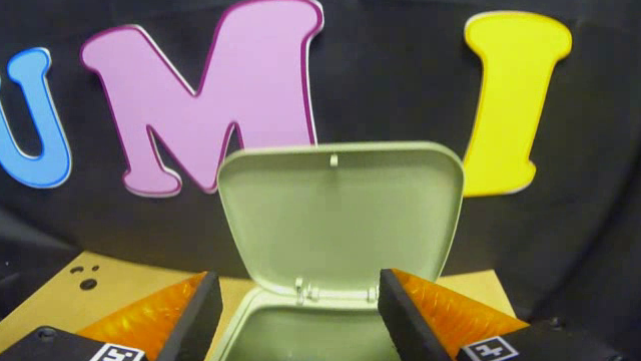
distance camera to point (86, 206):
528 mm
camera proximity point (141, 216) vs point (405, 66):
point (405, 66)
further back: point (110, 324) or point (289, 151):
point (289, 151)
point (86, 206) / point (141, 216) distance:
143 mm
